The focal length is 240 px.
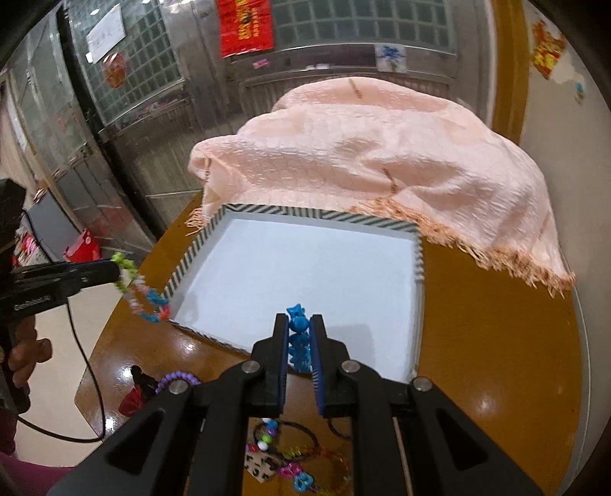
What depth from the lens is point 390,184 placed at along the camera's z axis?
1.215 ft

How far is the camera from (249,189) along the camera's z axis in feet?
1.518

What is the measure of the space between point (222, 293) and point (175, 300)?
73mm

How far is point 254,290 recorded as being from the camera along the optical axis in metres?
0.315

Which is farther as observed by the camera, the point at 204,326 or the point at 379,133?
the point at 379,133

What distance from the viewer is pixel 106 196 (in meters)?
1.094

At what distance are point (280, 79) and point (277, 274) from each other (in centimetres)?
56.5

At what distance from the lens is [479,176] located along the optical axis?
0.238 metres

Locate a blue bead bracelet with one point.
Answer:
(298, 339)

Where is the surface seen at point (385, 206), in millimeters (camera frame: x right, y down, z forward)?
(150, -90, 364)

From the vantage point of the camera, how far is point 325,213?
34.5cm

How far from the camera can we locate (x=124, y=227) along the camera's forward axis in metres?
1.344

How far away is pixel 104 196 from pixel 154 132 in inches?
29.23

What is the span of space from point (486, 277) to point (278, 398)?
0.348 meters

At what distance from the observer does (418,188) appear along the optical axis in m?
0.341

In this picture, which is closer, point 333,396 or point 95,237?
point 333,396

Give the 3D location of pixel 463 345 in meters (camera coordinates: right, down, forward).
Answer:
(0.202, 0.102, 0.214)

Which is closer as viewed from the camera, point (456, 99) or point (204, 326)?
point (204, 326)
